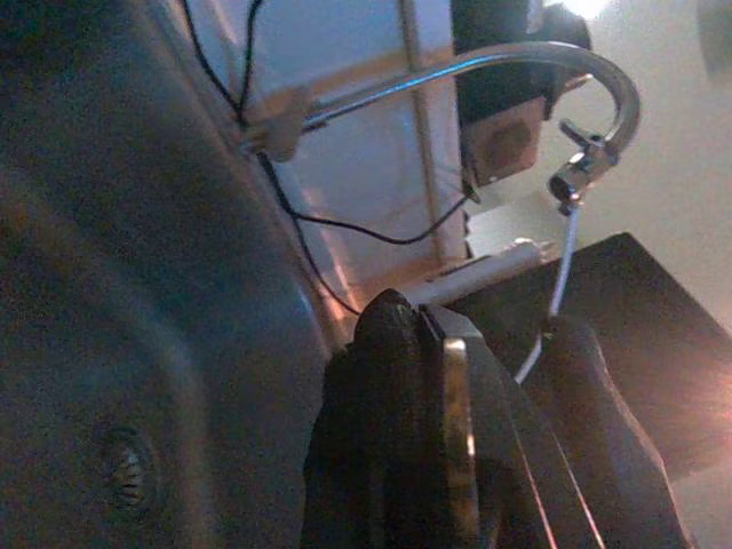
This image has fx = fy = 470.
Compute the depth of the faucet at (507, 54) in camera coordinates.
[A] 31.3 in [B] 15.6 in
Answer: [B]
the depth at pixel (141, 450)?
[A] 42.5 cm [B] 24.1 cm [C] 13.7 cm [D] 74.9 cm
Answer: [A]
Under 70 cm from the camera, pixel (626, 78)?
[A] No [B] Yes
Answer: [B]
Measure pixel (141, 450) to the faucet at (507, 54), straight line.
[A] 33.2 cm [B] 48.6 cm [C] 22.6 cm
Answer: [B]
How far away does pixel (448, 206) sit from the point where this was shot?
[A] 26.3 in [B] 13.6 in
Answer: [A]
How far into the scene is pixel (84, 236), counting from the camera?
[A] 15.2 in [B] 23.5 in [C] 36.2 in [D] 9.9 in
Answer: [A]
